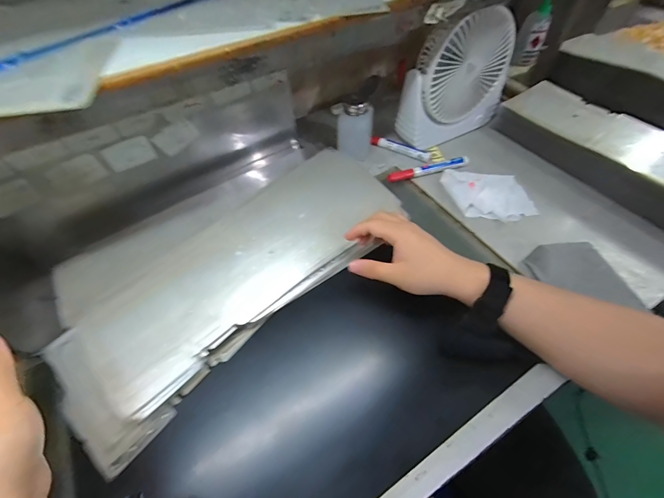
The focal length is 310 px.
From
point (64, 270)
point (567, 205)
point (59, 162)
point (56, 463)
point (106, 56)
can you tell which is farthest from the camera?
point (567, 205)

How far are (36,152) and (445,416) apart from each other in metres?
0.562

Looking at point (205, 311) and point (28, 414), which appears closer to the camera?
point (28, 414)

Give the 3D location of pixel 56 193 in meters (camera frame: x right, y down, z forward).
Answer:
(-0.388, -0.078, 0.442)

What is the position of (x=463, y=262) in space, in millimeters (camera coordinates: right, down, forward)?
(145, 15, 346)

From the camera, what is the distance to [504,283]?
322mm

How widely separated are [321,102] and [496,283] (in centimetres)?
59.9

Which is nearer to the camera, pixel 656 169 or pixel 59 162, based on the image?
pixel 59 162

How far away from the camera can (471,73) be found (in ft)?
1.670

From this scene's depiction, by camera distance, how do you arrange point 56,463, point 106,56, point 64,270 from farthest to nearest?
point 64,270, point 56,463, point 106,56

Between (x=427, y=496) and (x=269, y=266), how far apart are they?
28.9cm

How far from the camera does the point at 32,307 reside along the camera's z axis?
41.1 centimetres

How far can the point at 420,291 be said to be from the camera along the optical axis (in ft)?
1.151

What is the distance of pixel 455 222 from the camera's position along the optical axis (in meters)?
0.487

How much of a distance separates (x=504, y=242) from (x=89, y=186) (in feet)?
2.003

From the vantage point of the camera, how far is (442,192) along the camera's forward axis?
520 mm

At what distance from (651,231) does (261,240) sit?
57.0 centimetres

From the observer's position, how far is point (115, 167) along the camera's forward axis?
0.456 metres

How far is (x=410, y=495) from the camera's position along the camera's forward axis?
28.8cm

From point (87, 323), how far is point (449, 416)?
411mm

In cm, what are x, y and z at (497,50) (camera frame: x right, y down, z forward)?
(27.2, -32.6, 51.5)

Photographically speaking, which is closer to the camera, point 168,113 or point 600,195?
point 168,113

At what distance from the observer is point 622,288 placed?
0.404 meters
